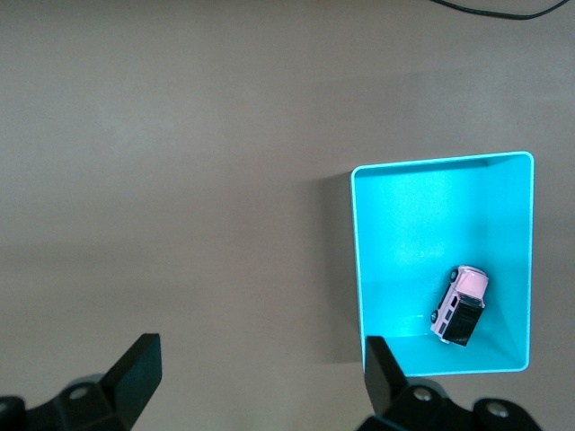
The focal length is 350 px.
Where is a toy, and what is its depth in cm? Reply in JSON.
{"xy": [455, 316], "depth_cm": 54.7}
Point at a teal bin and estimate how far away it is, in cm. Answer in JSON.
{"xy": [429, 217], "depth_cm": 57.6}
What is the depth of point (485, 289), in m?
0.593
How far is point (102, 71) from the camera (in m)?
0.559
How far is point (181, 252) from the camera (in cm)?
60.5
